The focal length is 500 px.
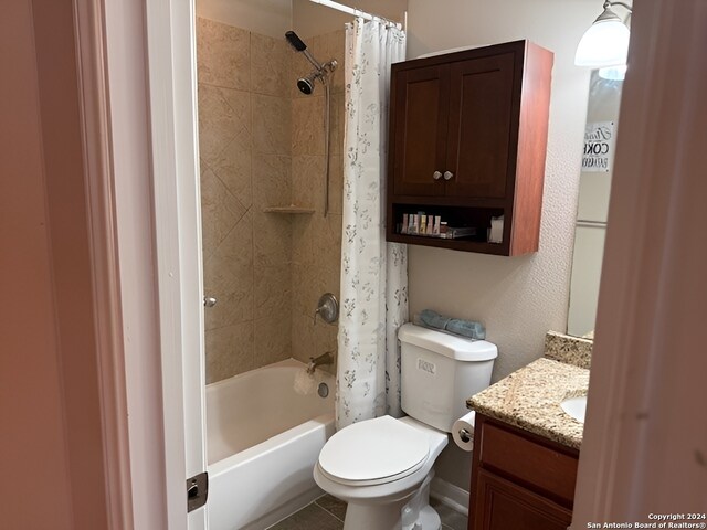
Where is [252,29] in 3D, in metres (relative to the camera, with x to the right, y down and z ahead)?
(-0.52, -1.20, 2.54)

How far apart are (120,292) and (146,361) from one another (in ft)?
0.33

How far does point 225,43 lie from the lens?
7.99 ft

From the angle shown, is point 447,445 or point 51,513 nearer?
point 51,513

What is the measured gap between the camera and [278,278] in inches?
113

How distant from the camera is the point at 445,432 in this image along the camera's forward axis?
204 centimetres

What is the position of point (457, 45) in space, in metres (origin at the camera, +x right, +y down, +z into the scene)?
(0.42, -0.89, 2.02)

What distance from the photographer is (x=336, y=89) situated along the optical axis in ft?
8.33

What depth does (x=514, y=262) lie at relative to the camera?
196 centimetres

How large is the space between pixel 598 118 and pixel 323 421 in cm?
168

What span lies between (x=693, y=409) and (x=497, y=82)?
5.27 ft

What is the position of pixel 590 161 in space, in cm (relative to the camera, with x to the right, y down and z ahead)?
(82, -36, 172)

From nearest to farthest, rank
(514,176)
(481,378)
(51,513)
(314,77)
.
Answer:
(51,513) < (514,176) < (481,378) < (314,77)

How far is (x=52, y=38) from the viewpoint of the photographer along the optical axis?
649 millimetres

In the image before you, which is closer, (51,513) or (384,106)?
(51,513)

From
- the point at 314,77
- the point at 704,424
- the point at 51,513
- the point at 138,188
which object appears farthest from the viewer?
the point at 314,77

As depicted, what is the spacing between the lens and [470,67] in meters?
1.75

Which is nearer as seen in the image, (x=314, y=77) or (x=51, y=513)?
(x=51, y=513)

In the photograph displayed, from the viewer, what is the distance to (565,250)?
5.99ft

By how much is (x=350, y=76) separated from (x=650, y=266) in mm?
1877

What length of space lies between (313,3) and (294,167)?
85 cm

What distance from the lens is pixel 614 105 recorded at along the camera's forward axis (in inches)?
64.0

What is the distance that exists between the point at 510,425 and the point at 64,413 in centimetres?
115
